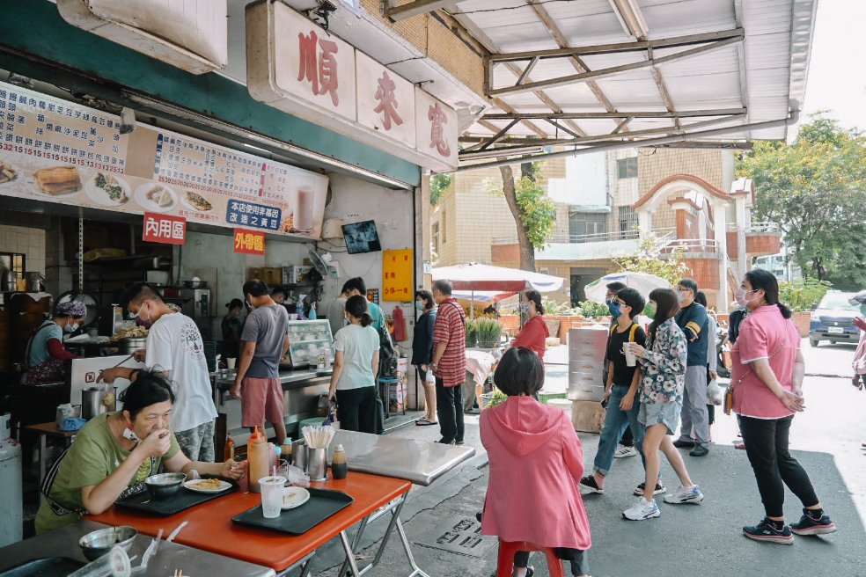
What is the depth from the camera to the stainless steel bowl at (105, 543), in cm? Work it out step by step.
Edge pixels: (82, 552), (135, 528)
Real span across the view ≈ 21.2 cm
Apparent span = √((135 − 82)² + (552 − 528)²) = 58 px
Focal length ≈ 560 px
Distance from the camera = focal length × real span / apparent span = 560 × 21.2 / 58 = 204.7 cm
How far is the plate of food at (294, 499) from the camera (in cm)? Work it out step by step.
Edge pixels: (282, 497), (309, 497)
Real span across the view ≈ 12.5 cm
Apparent span = 309 − 282 = 27 px
Distance from the camera = focal length × real span / apparent span = 560 × 12.5 / 27 = 259.3 cm
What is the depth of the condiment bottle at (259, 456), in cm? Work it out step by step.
Edge pixels: (256, 428), (257, 492)
Real span across the view ≈ 31.7 cm
Apparent span = √((257 − 256)² + (492 − 428)²) = 64 px
Distance from the camera = focal length × real span / apparent span = 560 × 31.7 / 64 = 277.4 cm
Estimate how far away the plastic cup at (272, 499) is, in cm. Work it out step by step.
Edge pixels: (271, 475), (276, 518)
Real span across the view ≈ 17.8 cm
Apparent span = √((276 − 271)² + (518 − 475)²) = 43 px
Distance from the camera = focal length × real span / apparent span = 560 × 17.8 / 43 = 231.8 cm
